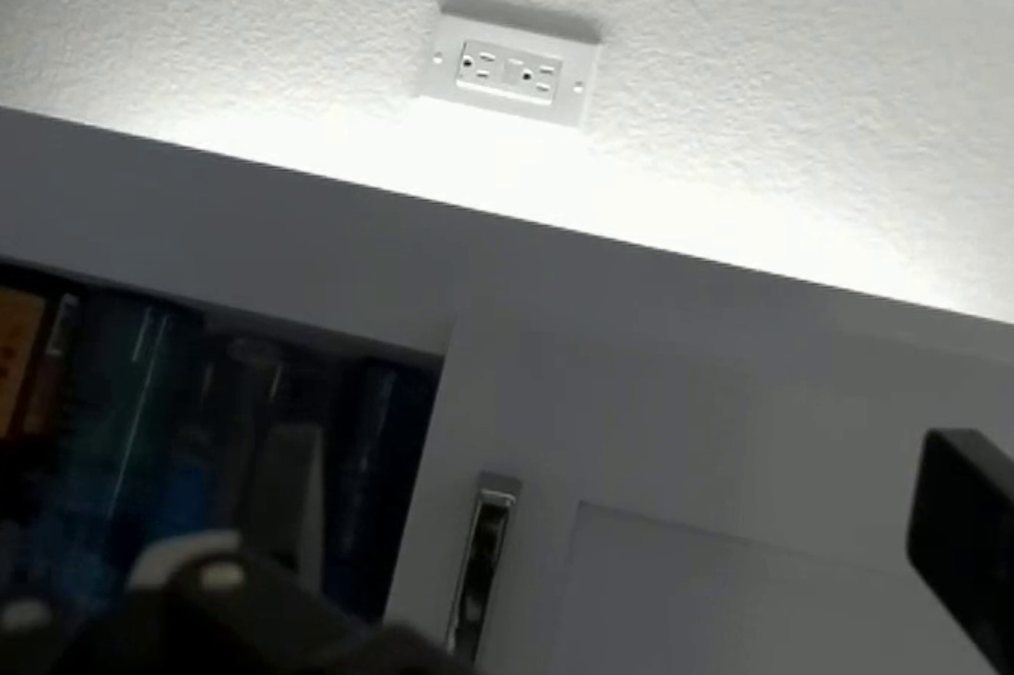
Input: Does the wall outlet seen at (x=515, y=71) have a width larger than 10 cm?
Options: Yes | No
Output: No
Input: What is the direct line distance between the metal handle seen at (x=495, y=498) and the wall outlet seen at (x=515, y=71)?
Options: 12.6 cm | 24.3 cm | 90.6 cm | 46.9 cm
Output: 46.9 cm
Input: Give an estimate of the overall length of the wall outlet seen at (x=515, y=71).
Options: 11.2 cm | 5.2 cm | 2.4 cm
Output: 11.2 cm
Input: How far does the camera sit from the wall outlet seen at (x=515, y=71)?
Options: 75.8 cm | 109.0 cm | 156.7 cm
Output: 75.8 cm
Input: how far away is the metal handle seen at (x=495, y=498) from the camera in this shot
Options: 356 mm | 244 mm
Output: 356 mm
